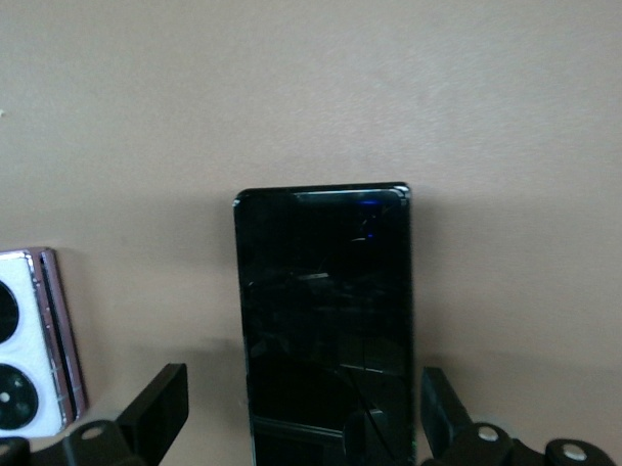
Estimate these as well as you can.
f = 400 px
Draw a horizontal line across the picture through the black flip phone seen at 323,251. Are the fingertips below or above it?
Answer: below
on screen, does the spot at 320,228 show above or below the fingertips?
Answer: above
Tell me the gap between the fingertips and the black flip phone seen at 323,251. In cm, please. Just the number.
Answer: 5.4
